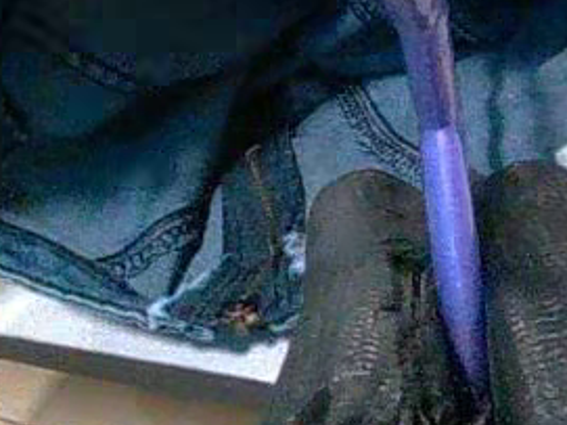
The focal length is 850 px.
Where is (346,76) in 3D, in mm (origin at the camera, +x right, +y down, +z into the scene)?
(21, -45, 278)

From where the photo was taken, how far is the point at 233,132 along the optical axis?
0.927ft

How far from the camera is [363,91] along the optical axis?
0.274 meters

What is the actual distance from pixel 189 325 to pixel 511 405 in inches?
7.59

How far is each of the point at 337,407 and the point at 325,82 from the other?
0.229 metres

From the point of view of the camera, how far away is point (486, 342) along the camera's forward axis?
70 mm

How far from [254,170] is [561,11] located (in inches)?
4.32

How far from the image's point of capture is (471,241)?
73mm

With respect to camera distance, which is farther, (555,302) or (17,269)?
(17,269)

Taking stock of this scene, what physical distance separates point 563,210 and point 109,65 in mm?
208

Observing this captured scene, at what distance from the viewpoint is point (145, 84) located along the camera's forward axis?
27.0 cm

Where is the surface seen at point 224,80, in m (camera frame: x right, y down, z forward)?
(-0.018, -0.043, 0.279)

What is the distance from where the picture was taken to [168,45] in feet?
0.854

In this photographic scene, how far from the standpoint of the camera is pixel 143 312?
0.256 m

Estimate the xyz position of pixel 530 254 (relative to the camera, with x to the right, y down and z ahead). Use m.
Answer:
(0.021, 0.004, 0.071)

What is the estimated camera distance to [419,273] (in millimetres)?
73

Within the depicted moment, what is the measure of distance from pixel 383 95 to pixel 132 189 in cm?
8.6

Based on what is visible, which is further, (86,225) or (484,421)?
(86,225)

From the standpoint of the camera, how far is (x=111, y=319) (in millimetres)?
264
